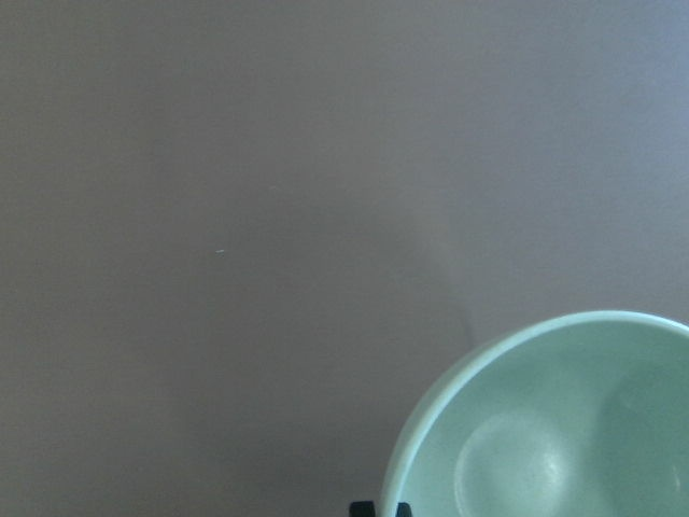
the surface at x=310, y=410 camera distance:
20.7 centimetres
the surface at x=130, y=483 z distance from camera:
19.8 centimetres
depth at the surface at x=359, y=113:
21.2 centimetres
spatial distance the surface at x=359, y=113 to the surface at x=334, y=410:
12.5 centimetres
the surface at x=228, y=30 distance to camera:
20.5 centimetres
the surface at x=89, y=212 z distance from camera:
19.8 centimetres
